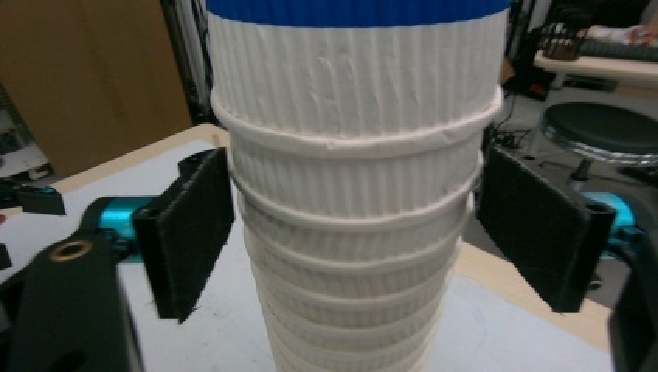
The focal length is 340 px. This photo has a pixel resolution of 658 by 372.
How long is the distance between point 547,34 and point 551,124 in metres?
0.41

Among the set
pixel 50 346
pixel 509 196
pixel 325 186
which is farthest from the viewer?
pixel 509 196

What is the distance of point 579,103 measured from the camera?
3.522 ft

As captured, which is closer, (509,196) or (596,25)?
(509,196)

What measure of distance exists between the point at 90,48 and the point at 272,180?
1.99 m

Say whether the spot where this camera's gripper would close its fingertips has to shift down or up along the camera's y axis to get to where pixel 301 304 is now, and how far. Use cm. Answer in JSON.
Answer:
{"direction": "down", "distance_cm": 2.8}

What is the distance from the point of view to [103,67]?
5.437 ft

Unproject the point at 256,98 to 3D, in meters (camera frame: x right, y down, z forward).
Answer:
(-0.015, -0.018, 0.071)

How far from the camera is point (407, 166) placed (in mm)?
72

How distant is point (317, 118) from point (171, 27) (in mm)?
2190

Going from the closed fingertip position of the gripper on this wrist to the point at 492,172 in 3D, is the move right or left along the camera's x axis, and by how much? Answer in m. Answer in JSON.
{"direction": "right", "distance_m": 0.042}

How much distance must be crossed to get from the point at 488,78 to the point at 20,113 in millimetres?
2063

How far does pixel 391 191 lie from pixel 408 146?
0.01m

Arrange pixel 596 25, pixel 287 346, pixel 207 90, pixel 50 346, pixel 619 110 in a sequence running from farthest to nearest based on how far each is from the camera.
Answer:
pixel 207 90, pixel 596 25, pixel 619 110, pixel 287 346, pixel 50 346

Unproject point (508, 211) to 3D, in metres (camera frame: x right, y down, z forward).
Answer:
(0.052, 0.007, 0.097)

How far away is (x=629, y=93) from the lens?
156.2cm

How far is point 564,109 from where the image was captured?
103.8cm

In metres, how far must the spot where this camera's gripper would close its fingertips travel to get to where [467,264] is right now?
0.34

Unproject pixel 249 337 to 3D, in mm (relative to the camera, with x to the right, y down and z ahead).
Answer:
(-79, 151, 334)

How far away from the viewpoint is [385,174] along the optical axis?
2.85 inches

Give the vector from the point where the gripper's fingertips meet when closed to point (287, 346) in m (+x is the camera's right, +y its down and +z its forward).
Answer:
(-0.024, 0.054, 0.015)

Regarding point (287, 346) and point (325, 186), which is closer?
point (325, 186)

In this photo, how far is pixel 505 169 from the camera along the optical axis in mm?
97

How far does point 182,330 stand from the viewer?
340 millimetres

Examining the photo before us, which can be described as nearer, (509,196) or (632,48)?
(509,196)

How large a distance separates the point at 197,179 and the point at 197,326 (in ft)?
1.02

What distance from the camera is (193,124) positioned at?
2.15m
